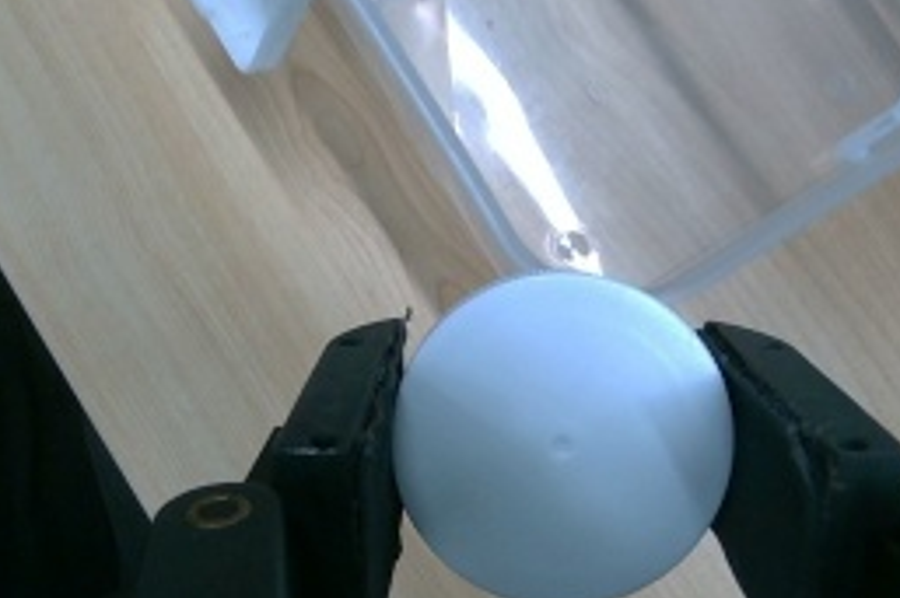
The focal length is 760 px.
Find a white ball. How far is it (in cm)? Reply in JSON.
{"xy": [562, 417], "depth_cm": 8.4}
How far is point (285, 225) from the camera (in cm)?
27.9
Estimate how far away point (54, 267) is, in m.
0.278
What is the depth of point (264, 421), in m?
0.273
